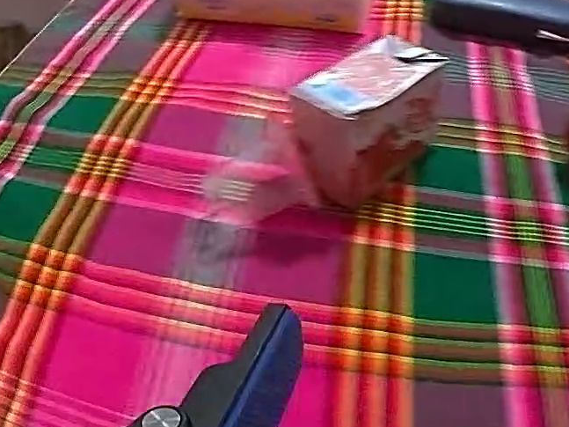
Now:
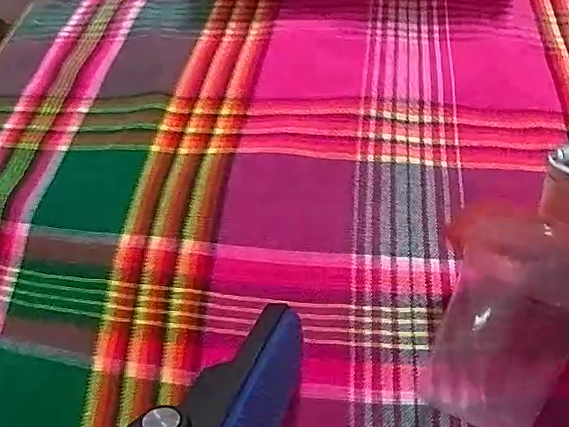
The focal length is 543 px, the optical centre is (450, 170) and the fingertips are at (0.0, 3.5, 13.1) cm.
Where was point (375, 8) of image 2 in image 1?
[271, 40]
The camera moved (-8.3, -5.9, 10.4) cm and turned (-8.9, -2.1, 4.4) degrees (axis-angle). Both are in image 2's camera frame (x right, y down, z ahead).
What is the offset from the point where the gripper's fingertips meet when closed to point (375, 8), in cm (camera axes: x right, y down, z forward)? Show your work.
Match in image 1: (271, 40)
Lens distortion: too large to triangulate
Depth ≈ 21.6 cm
Right of the camera ≈ -3.1 cm
Down from the camera ≈ -6.7 cm
From the fingertips = (right, down, depth) - fingertips = (-3.1, -6.7, 21.6) - (0.0, 3.5, 13.1) = (-3.1, -10.2, 8.5) cm
Between the fingers? no
